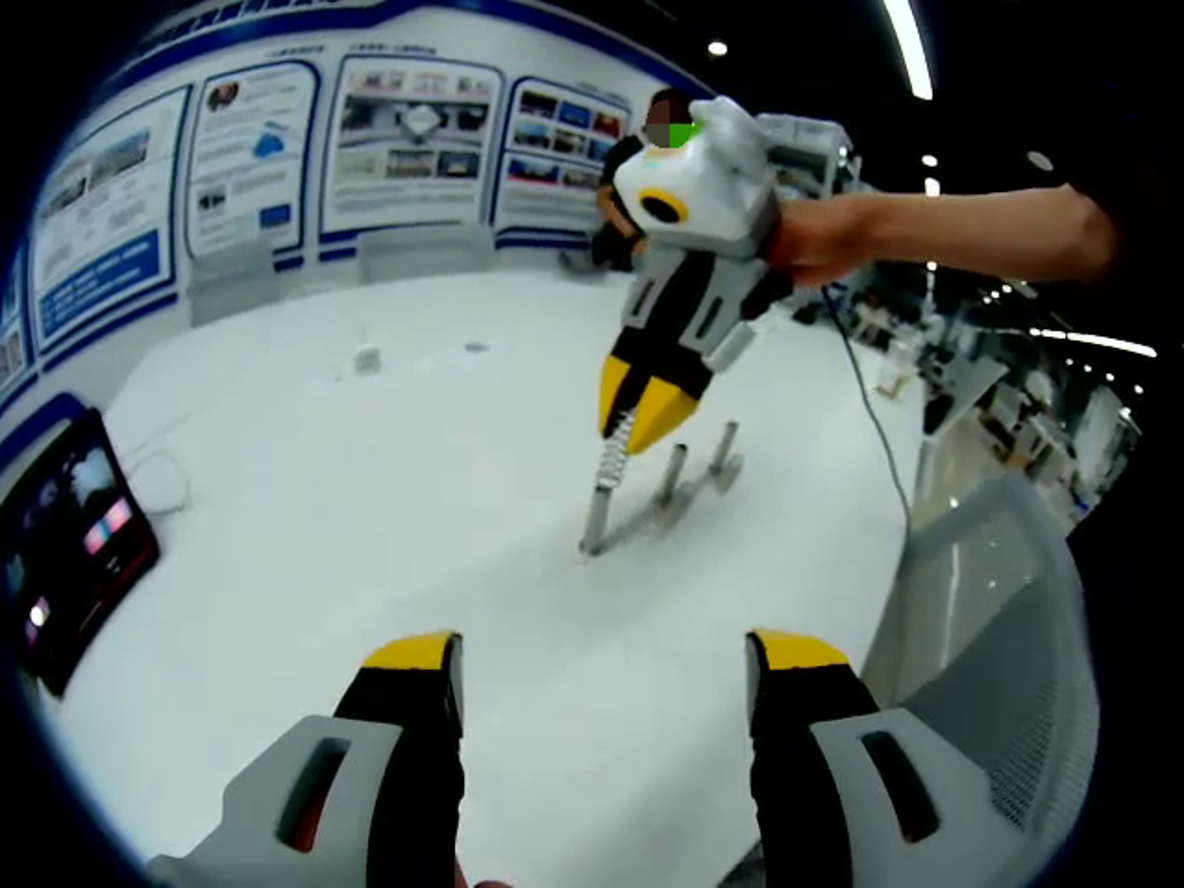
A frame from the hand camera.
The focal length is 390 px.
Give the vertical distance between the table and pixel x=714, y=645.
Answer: 0 millimetres
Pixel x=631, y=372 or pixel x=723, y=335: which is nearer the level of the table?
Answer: pixel x=631, y=372
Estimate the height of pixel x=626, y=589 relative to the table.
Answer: 0 millimetres
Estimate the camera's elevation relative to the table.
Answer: 214 millimetres
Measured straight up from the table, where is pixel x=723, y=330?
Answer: 170 millimetres
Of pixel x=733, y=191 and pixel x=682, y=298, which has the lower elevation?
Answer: pixel x=682, y=298
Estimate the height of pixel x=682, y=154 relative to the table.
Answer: 253 millimetres
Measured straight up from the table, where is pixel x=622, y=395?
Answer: 115 millimetres
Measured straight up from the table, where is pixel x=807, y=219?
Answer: 246 millimetres
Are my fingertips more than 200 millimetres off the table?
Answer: no
